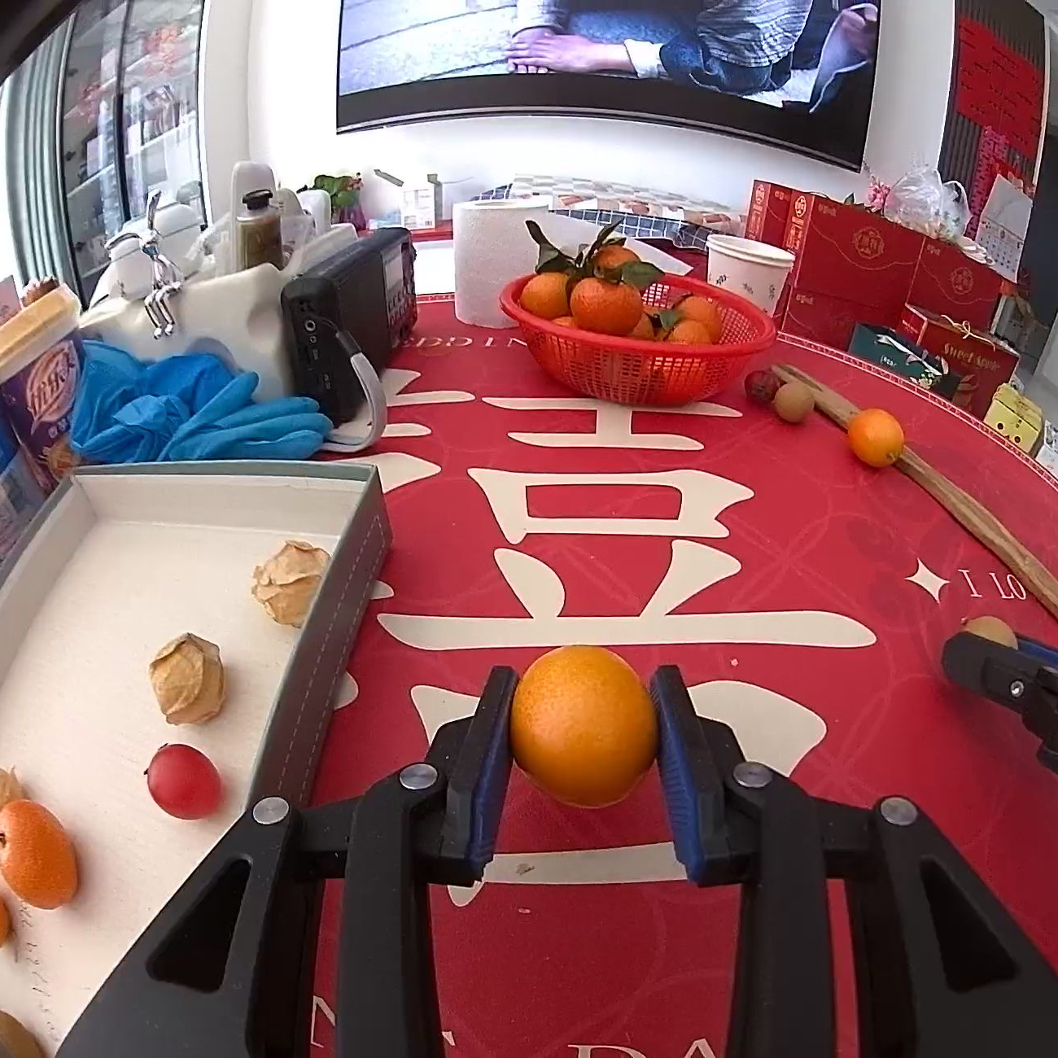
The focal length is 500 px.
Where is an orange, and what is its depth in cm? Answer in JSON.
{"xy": [583, 725], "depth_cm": 9.6}
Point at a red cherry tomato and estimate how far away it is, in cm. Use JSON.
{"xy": [185, 784], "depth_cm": 9.5}
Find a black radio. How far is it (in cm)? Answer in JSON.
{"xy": [352, 303], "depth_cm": 22.5}
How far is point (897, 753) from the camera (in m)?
0.14
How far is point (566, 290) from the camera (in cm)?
26.2
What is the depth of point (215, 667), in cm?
12.5
